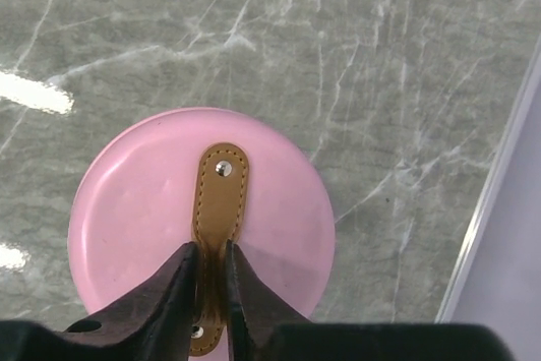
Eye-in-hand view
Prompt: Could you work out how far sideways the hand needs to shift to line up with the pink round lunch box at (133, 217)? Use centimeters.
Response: Left 2.7cm

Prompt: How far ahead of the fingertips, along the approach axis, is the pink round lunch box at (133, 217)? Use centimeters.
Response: 0.8cm

